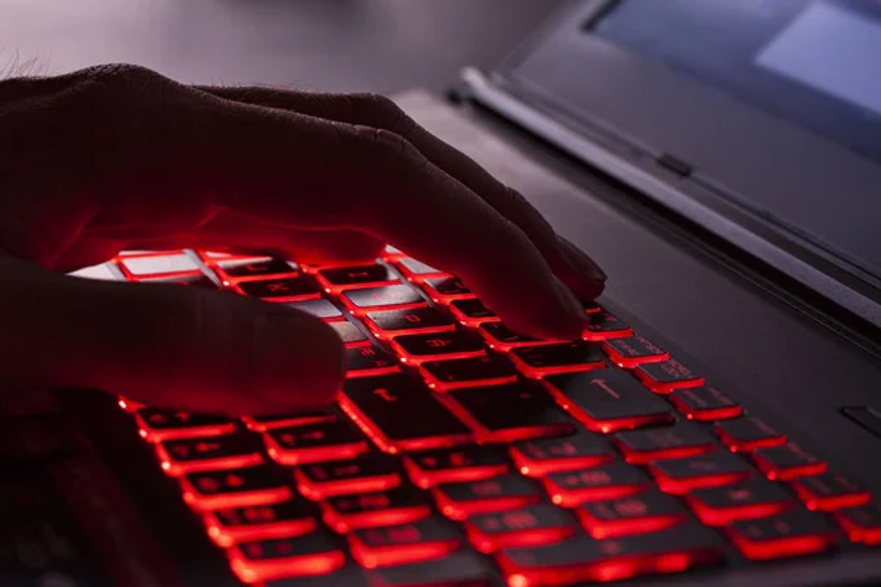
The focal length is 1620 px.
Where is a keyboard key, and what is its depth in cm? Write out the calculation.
Location: (401, 414)
Edges: (342, 392), (470, 439)
Apparent span = √((470 − 342)² + (439 − 392)²) = 136 px
Physical span ≈ 2.1 cm
Depth = focal length × physical span ÷ apparent span = 1620 × 2.1 ÷ 136 = 25.0 cm
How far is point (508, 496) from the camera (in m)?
0.232
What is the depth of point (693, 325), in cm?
28.8
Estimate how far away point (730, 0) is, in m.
0.360
